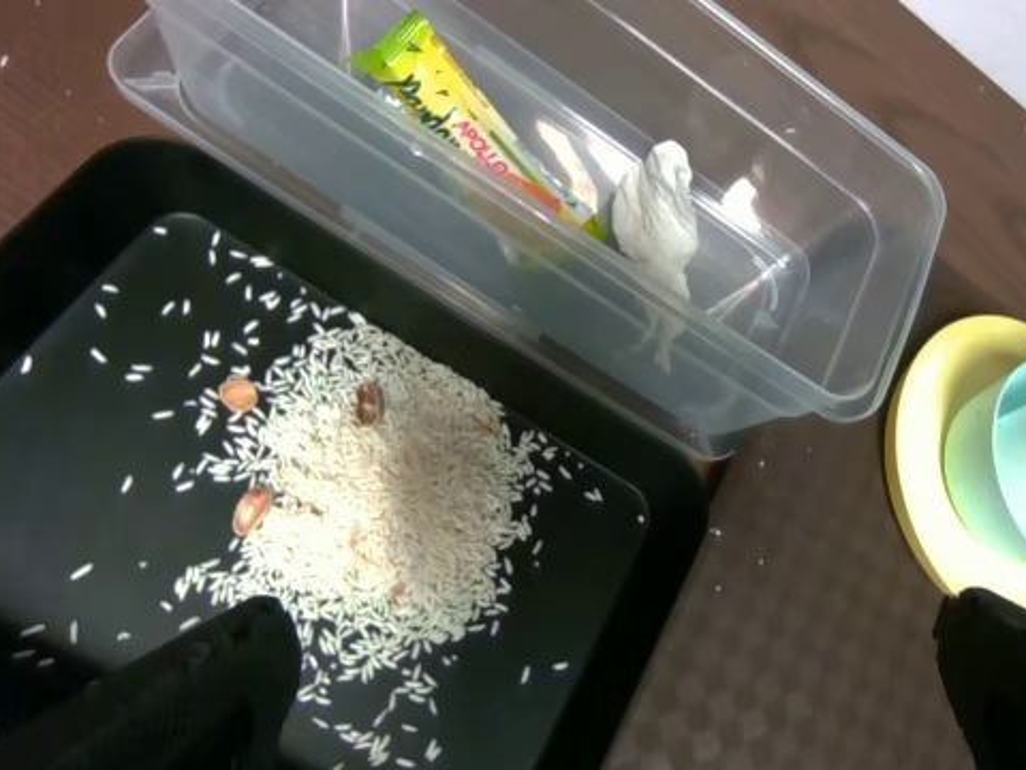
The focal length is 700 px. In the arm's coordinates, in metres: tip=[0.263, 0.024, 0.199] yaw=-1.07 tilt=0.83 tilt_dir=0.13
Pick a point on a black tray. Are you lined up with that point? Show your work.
Black tray: pixel (5, 548)
Going straight down, the gripper lands at: (422, 610)
Error right in the picture ≈ -0.143 m
Error up in the picture ≈ 0.019 m
Picture right, in the arm's axes = (cos(yaw), sin(yaw)) = (cos(-1.07), sin(-1.07)) = (0.480, -0.877)
Picture up, in the arm's axes = (-sin(yaw), cos(yaw)) = (0.877, 0.480)
Move = error right * picture right + error up * picture up = -0.143 * (0.480, -0.877) + 0.019 * (0.877, 0.480) = (-0.052, 0.135) m
Target = tip + move = (0.263, 0.024) + (-0.052, 0.135) = (0.211, 0.159) m
Distance to move = sqrt((-0.052)^2 + 0.135^2) = 0.145 m
Lined up (within 0.02 m)? 0.145 >= 0.02, so no
